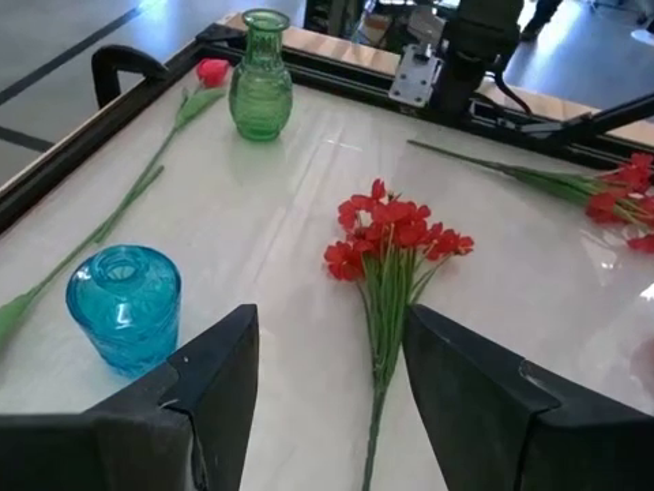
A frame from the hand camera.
how far away is the spot at pixel (x=51, y=388) from the camera in this shot
Round it. 29 centimetres
Ranking the spot at pixel (x=123, y=108) and the spot at pixel (x=229, y=445) by distance from the camera, which comes out farther? the spot at pixel (x=123, y=108)
Compare the depth of the spot at pixel (x=642, y=23) and the spot at pixel (x=224, y=445). Which is farther? the spot at pixel (x=642, y=23)
